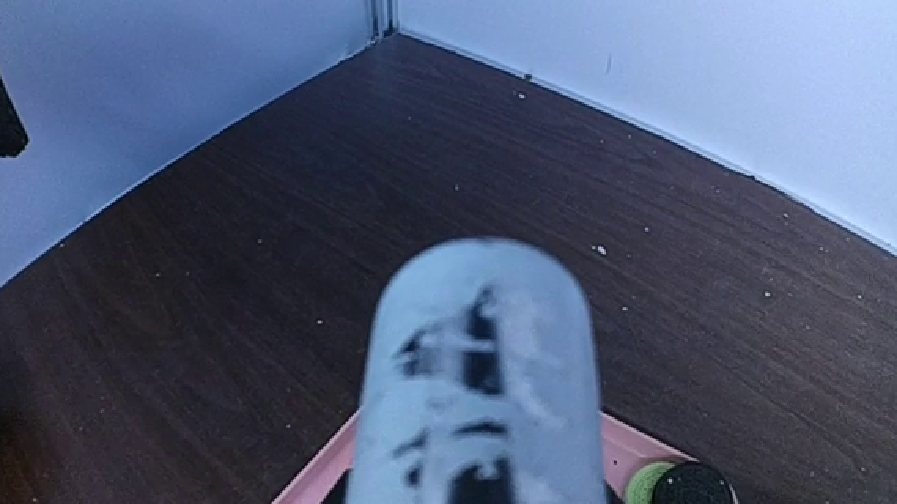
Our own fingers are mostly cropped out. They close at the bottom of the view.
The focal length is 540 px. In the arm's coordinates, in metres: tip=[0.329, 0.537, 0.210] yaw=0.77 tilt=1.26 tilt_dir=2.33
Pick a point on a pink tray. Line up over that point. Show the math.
Pink tray: pixel (631, 449)
Where the gripper would land: (471, 492)
Error right in the picture: about 0.096 m
Error up in the picture: about 0.081 m
Picture right, in the arm's axes = (cos(yaw), sin(yaw)) = (cos(0.77), sin(0.77)) = (0.718, 0.696)
Picture up, in the arm's axes = (-sin(yaw), cos(yaw)) = (-0.696, 0.718)
Move = error right * picture right + error up * picture up = 0.096 * (0.718, 0.696) + 0.081 * (-0.696, 0.718) = (0.013, 0.125) m
Target = tip + move = (0.329, 0.537) + (0.013, 0.125) = (0.342, 0.662) m
Length of the move = sqrt(0.013^2 + 0.125^2) = 0.126 m
Already lined up (within 0.02 m)? 0.126 >= 0.02, so no
